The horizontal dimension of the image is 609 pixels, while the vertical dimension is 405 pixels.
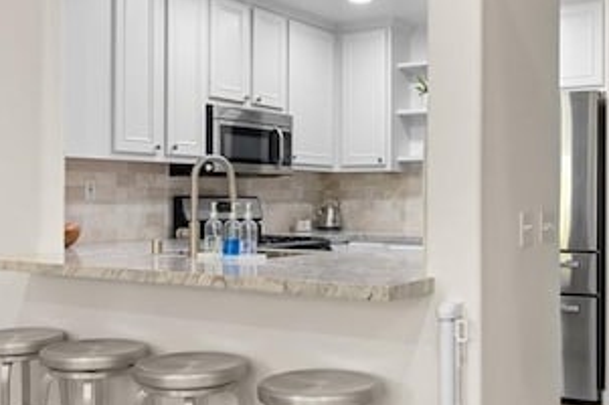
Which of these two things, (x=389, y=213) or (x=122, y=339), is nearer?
(x=122, y=339)

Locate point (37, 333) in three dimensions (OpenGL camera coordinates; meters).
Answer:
(-1.03, -0.50, -3.16)

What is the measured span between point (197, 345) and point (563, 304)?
2.37 meters

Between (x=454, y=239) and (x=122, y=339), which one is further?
(x=122, y=339)

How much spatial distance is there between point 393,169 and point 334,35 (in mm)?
1066

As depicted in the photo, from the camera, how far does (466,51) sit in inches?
92.1

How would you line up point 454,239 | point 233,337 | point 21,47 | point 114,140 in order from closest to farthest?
1. point 454,239
2. point 233,337
3. point 21,47
4. point 114,140

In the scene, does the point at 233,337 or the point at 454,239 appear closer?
the point at 454,239

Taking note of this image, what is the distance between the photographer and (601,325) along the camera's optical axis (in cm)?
440

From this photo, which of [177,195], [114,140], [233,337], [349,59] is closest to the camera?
[233,337]

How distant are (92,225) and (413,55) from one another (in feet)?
8.88

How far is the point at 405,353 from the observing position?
2427 mm

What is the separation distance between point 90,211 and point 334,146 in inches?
79.7

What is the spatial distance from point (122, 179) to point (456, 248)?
269cm

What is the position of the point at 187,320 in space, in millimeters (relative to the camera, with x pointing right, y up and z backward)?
(-421, -427, -2929)

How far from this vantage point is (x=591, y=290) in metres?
4.37

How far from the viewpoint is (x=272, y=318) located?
270 centimetres

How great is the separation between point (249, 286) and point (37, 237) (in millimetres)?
1397

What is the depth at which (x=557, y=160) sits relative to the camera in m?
2.97

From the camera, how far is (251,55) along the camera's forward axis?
499 cm

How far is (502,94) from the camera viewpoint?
8.14 feet

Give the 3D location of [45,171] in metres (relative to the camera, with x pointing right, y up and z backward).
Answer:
(-1.07, 0.13, -3.39)

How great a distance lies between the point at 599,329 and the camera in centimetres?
439
